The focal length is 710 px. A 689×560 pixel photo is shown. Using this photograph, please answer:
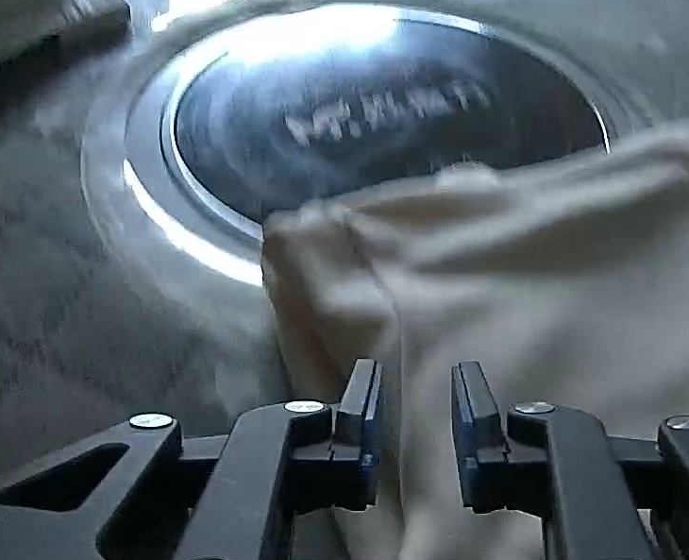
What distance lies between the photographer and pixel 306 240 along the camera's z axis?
0.244 m

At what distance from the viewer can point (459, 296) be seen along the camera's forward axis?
0.223m

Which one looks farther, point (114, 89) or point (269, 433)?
point (114, 89)

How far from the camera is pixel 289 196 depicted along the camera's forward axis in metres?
0.315

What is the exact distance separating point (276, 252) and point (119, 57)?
0.736 feet

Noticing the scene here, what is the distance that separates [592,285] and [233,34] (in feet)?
0.961

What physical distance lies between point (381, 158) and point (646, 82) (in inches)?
7.33

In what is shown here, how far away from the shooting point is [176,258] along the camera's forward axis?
281 mm

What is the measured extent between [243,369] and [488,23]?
31.2cm

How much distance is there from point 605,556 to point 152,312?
0.218m

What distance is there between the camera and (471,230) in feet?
0.793

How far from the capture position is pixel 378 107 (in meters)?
0.367

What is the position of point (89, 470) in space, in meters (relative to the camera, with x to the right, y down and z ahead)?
(-0.035, 0.027, 0.090)

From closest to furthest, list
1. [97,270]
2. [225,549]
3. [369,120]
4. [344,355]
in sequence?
[225,549] → [344,355] → [97,270] → [369,120]

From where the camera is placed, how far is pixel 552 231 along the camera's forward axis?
23.5 centimetres

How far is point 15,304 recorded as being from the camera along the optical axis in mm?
258

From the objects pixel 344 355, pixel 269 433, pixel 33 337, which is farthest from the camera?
pixel 33 337

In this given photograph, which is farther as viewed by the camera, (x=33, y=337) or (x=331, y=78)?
(x=331, y=78)

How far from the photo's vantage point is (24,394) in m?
0.230

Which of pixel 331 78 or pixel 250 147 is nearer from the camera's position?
pixel 250 147

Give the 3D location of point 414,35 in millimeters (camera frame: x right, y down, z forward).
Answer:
(43, -155, 426)

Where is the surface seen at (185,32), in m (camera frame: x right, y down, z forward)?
(-0.103, -0.154, 0.416)
